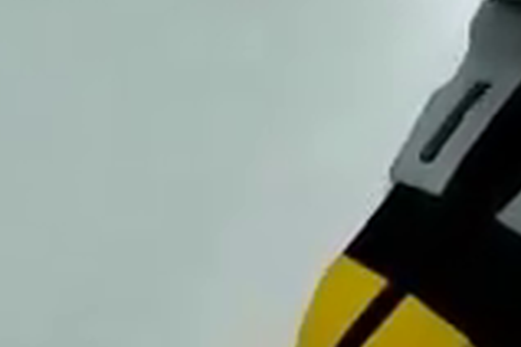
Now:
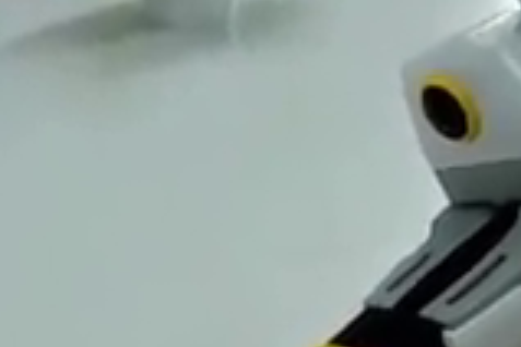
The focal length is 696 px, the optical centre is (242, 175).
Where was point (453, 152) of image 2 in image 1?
moved
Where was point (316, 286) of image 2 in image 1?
[293, 109]
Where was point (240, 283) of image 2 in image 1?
[185, 111]
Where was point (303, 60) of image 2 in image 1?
out of view
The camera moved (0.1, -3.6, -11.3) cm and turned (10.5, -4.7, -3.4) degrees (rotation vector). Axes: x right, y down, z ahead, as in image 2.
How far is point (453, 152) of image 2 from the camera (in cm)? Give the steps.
Same point in image 1: it moved, so can't triangulate
Depth by eye ≈ 25.6 cm
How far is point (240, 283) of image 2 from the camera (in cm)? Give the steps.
Same point in image 1: (185, 111)
Lens distortion: small
With the camera's turn undone = (185, 111) rotated by (-10.5, 4.7, 3.4) degrees = (242, 237)
Parallax in y = 237 - 283 = -46 px
Pixels from centre = 237 - 175 = 62 px
Depth = (focal length · move down - pixels from centre · move ahead) / parallax = (696 · (-3.6) - 62 · (-11.3)) / (-46) = (-2505.6 - (-700.6)) / (-46) = -1805 / (-46) = 39.2 cm
